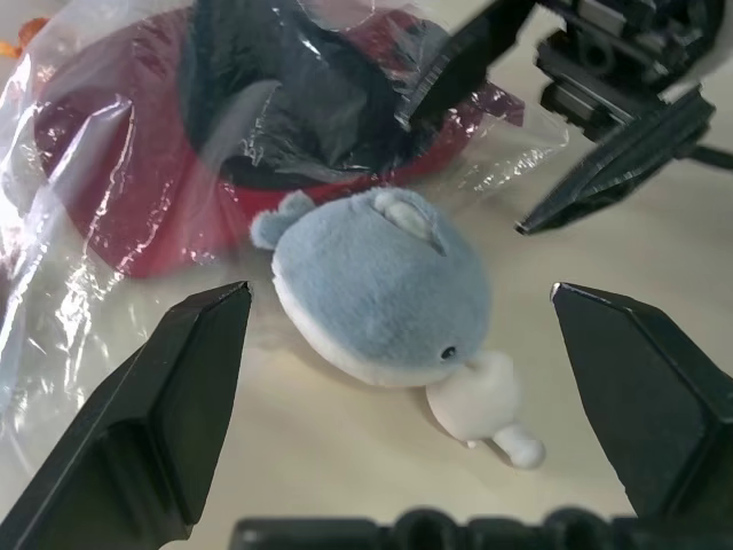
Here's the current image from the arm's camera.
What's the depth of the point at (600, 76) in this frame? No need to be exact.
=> 0.15 metres
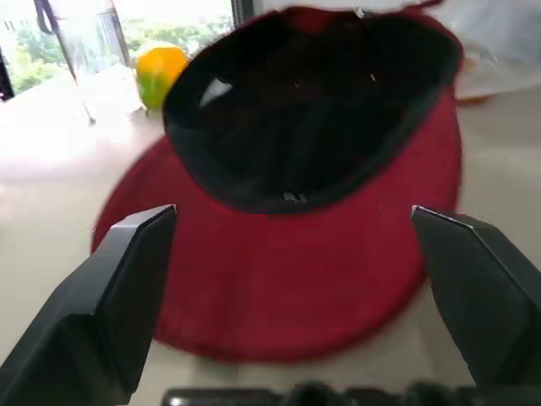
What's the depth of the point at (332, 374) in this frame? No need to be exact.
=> 0.10 metres
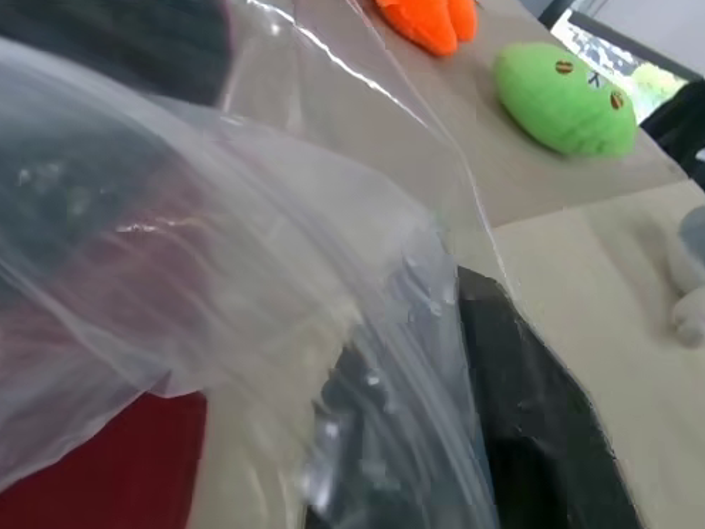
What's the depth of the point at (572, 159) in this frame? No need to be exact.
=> 0.39 metres
